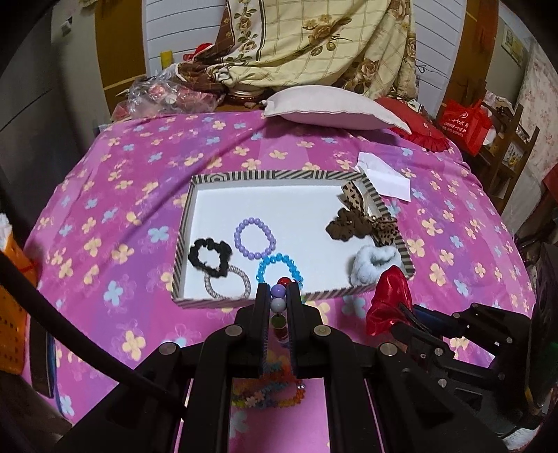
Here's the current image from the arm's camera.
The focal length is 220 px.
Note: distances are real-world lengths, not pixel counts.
Going straight from point (361, 168) to point (349, 334) covers 0.355 m.
Relative to the camera, point (371, 135) sits at a depth of 0.581 m.
The 3D distance between point (230, 266) and point (236, 258) comes to 0.021 m.
Of point (349, 334) and point (230, 266), the more remote from the camera is point (230, 266).
